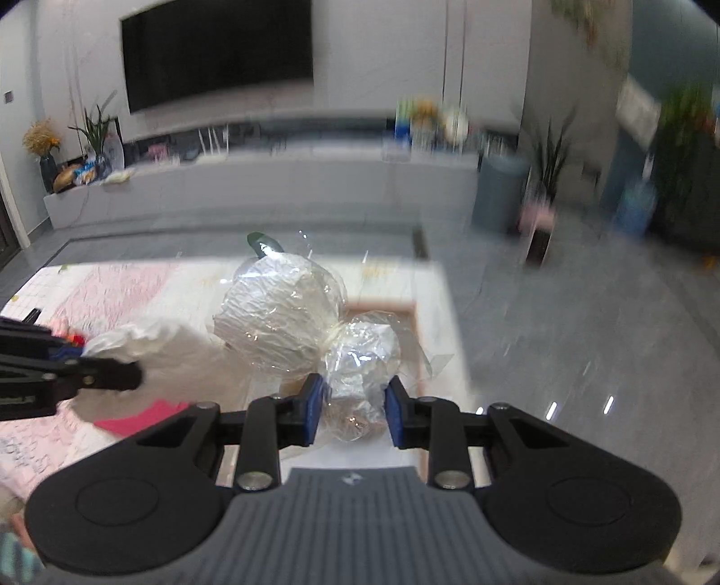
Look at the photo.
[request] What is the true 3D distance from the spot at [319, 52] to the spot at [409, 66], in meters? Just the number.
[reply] 0.48
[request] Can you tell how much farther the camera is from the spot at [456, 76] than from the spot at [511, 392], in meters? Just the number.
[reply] 0.55
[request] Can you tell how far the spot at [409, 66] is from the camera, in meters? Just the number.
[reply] 1.44
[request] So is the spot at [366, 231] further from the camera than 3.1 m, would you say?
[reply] no
